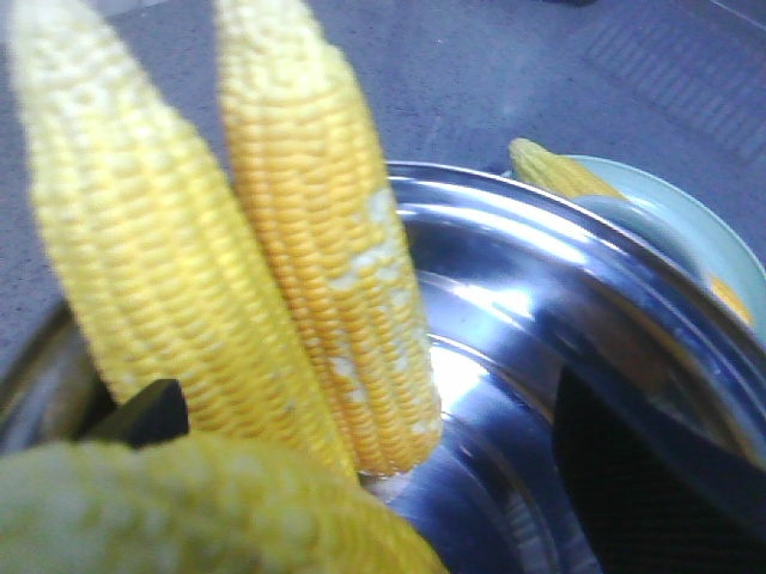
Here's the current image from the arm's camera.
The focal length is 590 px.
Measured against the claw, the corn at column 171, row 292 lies left.
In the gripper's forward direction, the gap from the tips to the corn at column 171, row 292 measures 2 cm.
